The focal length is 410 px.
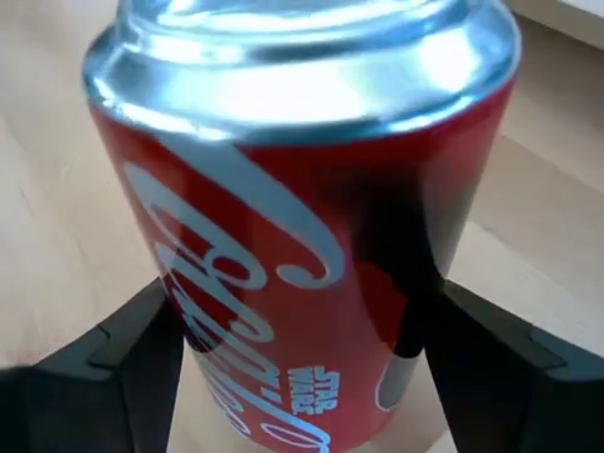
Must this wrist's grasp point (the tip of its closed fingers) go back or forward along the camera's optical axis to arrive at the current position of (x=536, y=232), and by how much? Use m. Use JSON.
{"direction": "forward", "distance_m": 0.061}

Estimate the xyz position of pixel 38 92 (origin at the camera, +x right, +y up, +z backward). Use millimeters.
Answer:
(-167, 85, -247)

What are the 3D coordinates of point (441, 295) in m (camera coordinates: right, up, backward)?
(0.031, -0.015, -0.095)

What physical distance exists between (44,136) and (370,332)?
0.750ft

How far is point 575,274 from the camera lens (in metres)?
0.160

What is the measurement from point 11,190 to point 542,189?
0.258m

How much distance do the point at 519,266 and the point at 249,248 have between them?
137 millimetres

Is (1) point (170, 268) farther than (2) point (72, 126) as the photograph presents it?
No

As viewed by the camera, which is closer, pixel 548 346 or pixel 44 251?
pixel 548 346

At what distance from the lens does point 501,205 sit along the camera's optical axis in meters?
0.178

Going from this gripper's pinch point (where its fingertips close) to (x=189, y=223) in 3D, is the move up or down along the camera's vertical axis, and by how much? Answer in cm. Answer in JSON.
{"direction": "up", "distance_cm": 2.0}

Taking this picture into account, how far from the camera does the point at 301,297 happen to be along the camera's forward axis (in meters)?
0.069

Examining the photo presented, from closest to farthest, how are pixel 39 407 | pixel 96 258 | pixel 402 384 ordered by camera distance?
1. pixel 39 407
2. pixel 402 384
3. pixel 96 258

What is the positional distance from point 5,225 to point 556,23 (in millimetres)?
296

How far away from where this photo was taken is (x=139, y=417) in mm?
65

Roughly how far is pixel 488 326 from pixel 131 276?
14.6cm

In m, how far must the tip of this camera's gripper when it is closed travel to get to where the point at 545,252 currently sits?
0.108

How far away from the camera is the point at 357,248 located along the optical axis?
6.5 centimetres

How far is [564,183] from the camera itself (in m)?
0.180

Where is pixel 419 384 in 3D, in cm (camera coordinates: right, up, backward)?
(4.1, -5.5, -14.6)

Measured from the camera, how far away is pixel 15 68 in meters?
0.262

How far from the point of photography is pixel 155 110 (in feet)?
0.178

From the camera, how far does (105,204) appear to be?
196 millimetres

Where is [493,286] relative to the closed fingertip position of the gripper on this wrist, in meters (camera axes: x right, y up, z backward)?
(0.070, -0.003, -0.051)

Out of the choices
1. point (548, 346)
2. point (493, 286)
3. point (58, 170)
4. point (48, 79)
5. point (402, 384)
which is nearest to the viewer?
point (548, 346)

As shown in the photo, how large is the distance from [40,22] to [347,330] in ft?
1.111
